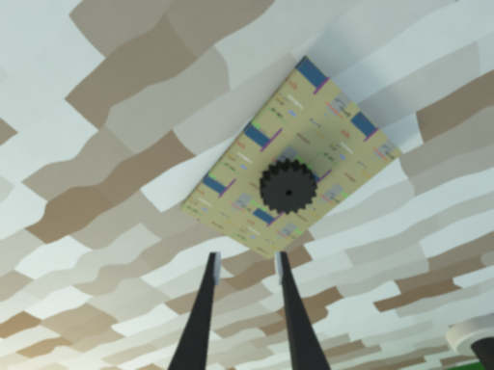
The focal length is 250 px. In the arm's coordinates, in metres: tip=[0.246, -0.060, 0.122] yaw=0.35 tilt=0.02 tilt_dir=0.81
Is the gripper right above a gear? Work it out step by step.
Gear: at (285, 181)
Spot straight below the gripper: (245, 169)
Error right in the picture ≈ 0.033 m
Error up in the picture ≈ -0.003 m
Picture right, in the arm's axes = (cos(yaw), sin(yaw)) = (cos(0.35), sin(0.35)) = (0.939, 0.343)
Picture up, in the arm's axes = (-sin(yaw), cos(yaw)) = (-0.343, 0.939)
Move = error right * picture right + error up * picture up = 0.033 * (0.939, 0.343) + (-0.003) * (-0.343, 0.939) = (0.032, 0.009) m
New position = tip + move = (0.246, -0.060) + (0.032, 0.009) = (0.278, -0.051) m
Length of the move = sqrt(0.032^2 + 0.009^2) = 0.033 m
Lined up (within 0.02 m)? 0.033 >= 0.02, so no
